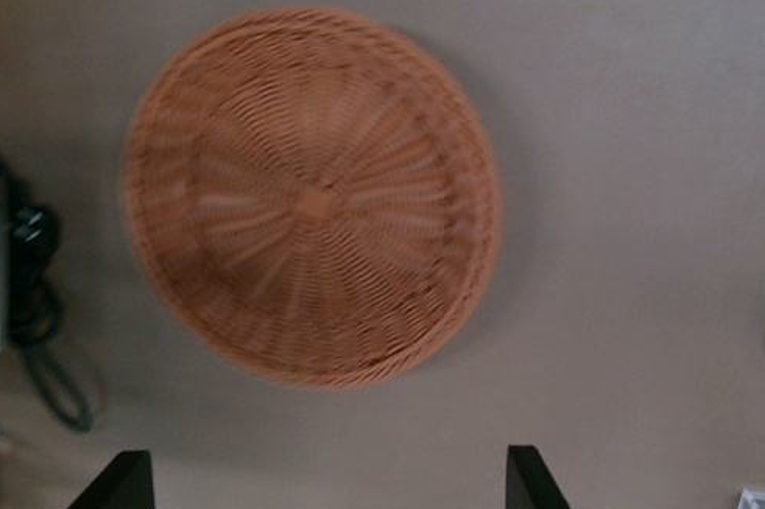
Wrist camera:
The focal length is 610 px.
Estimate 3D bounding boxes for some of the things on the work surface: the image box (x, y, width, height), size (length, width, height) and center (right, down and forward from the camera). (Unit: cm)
round wicker basket: [123, 9, 379, 379]; [28.1, 28.1, 5.8]; [-5.3, -3.8, 48.1] cm

